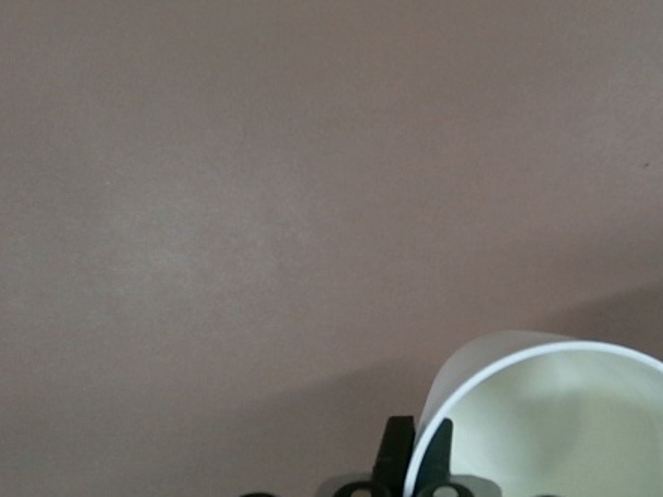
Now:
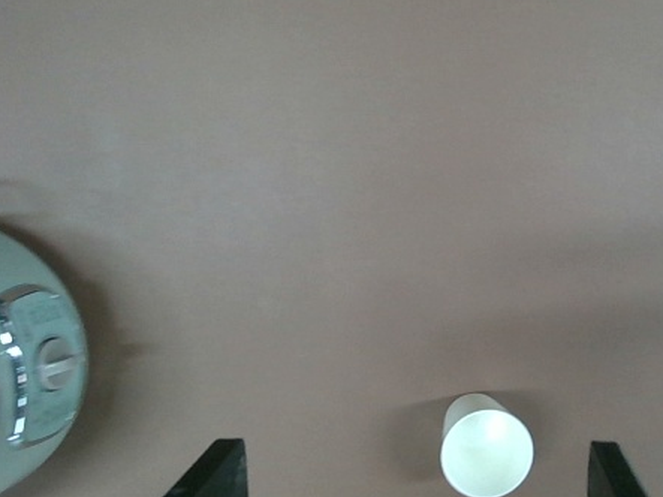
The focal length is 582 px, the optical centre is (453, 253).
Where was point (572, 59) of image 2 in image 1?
out of view
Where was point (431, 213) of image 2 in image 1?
[277, 98]
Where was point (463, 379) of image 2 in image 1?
[386, 390]
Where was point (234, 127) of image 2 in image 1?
out of view
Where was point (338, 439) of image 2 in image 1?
out of view
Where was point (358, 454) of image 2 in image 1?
out of view
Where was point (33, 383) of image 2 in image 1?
out of view
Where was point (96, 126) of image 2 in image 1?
out of view
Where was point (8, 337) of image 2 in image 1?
out of view
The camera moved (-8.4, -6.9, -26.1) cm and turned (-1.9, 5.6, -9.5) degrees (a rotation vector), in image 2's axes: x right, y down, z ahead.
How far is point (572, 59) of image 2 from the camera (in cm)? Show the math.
In image 1: out of view, so can't triangulate
Depth ≈ 55.5 cm
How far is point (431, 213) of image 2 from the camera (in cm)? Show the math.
In image 1: (277, 98)
Lens distortion: small
With the camera's turn undone = (277, 98) rotated by (1.9, -5.6, 9.5) degrees = (242, 39)
Shift in x = 242 - 431 = -189 px
Pixels from centre = 242 - 453 = -211 px
Depth = (focal length · move right - pixels from centre · move ahead) / shift = (582 · (-8.4) - (-211) · (-26.1)) / (-189) = (-4888.8 - 5507.1) / (-189) = -10395.9 / (-189) = 55.0 cm
